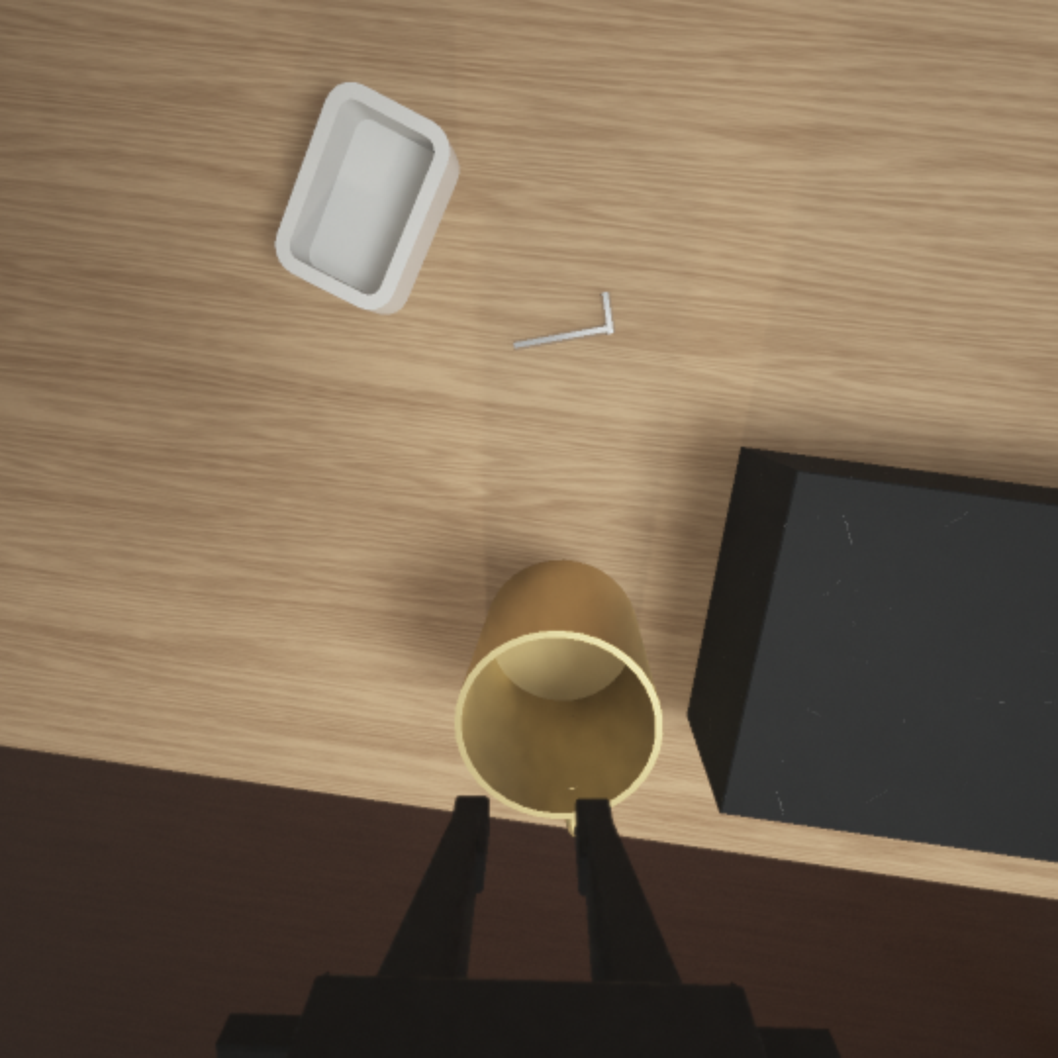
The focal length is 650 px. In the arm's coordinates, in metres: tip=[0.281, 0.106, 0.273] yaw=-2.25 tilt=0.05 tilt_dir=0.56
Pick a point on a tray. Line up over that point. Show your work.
Tray: pixel (367, 198)
Where the gripper would land: (554, 567)
Error right in the image ≈ -0.102 m
Error up in the image ≈ 0.198 m
Image right, in the arm's axes = (cos(yaw), sin(yaw)) = (cos(-2.25), sin(-2.25)) = (-0.628, -0.778)
Image up, in the arm's axes = (-sin(yaw), cos(yaw)) = (0.778, -0.628)
Move = error right * image right + error up * image up = -0.102 * (-0.628, -0.778) + 0.198 * (0.778, -0.628) = (0.218, -0.045) m
New position = tip + move = (0.281, 0.106) + (0.218, -0.045) = (0.499, 0.061) m
Length of the move = sqrt(0.218^2 + (-0.045)^2) = 0.223 m
Lined up already (within 0.02 m)? 0.223 >= 0.02, so no
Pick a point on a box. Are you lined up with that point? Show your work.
Box: pixel (974, 667)
Where the gripper would land: (554, 567)
Error right in the image ≈ 0.188 m
Error up in the image ≈ -0.014 m
Image right, in the arm's axes = (cos(yaw), sin(yaw)) = (cos(-2.25), sin(-2.25)) = (-0.628, -0.778)
Image up, in the arm's axes = (-sin(yaw), cos(yaw)) = (0.778, -0.628)
Move = error right * image right + error up * image up = 0.188 * (-0.628, -0.778) + (-0.014) * (0.778, -0.628) = (-0.129, -0.137) m
New position = tip + move = (0.281, 0.106) + (-0.129, -0.137) = (0.152, -0.031) m
Length of the move = sqrt((-0.129)^2 + (-0.137)^2) = 0.188 m
Lined up (within 0.02 m)? 0.188 >= 0.02, so no
